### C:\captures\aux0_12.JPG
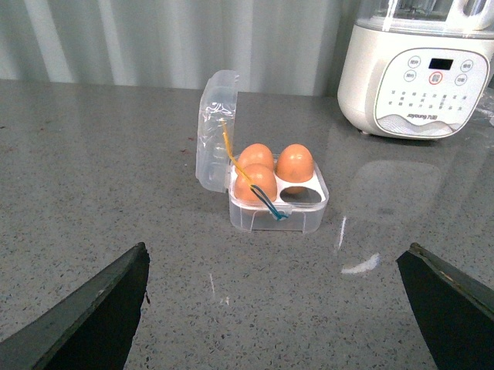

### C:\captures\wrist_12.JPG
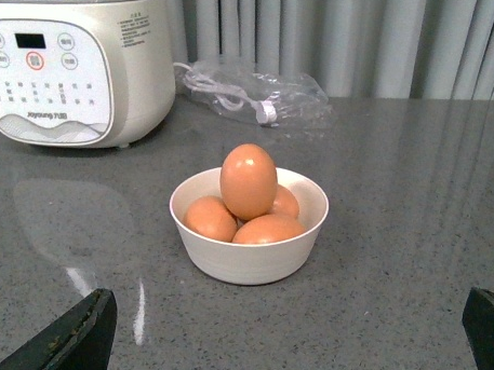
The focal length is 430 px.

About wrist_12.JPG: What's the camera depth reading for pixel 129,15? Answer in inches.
17.5 inches
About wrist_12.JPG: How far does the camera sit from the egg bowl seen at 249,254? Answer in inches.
10.8 inches
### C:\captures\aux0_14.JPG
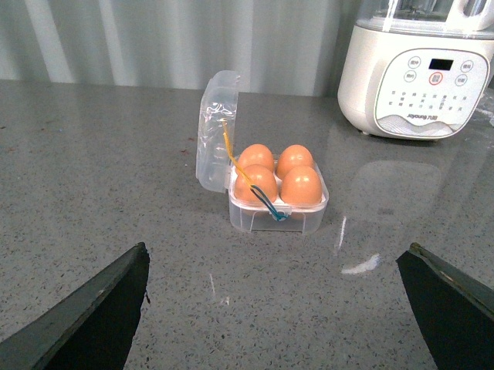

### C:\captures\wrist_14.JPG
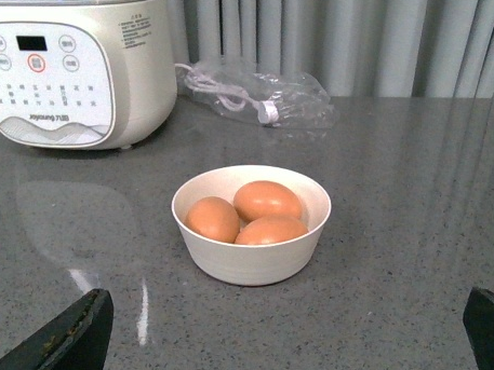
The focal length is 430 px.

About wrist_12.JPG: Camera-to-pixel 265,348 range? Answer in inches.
10.1 inches
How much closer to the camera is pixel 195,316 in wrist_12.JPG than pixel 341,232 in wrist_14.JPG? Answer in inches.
3.4 inches
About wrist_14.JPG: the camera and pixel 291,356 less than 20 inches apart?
Yes
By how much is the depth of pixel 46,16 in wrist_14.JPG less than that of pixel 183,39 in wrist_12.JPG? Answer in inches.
10.7 inches
